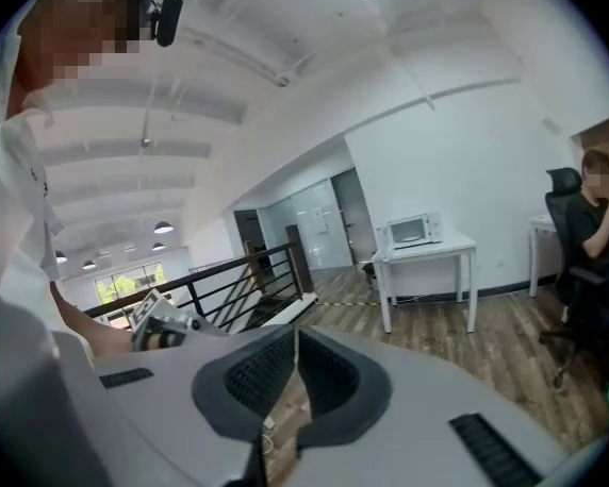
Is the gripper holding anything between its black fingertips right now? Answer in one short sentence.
No, there is nothing held between the black fingertips.
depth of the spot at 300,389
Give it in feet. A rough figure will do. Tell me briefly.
The camera is separated from the spot at 300,389 by 4 feet.
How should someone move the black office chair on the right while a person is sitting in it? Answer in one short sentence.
Ask the person to get up first, then roll the chair gently across the floor.
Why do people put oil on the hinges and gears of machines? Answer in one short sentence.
Oil reduces friction, so the parts move smoothly and wear out more slowly.
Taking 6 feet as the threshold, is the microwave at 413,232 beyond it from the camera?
No
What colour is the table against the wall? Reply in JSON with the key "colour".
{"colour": "white"}
